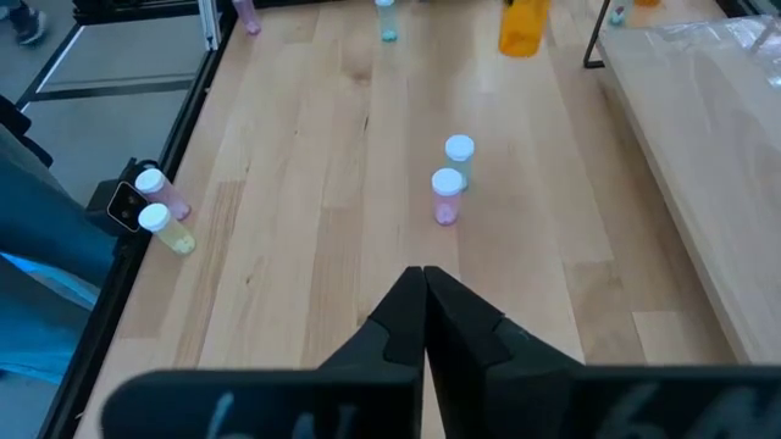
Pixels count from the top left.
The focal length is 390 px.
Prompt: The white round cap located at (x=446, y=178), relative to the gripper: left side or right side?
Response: right

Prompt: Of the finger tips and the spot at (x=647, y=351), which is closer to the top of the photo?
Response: the finger tips

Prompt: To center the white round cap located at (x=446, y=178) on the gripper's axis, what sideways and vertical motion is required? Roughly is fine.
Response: 4 cm right, then 4 cm down

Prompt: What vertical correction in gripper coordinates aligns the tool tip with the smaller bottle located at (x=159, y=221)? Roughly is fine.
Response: 8 cm down

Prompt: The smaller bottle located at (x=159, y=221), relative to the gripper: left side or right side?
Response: left

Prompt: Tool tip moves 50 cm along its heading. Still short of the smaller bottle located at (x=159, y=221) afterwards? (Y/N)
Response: N

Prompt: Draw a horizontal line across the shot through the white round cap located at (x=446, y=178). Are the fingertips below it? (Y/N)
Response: Y

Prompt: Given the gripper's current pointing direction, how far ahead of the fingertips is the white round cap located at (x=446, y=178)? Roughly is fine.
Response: 25 cm

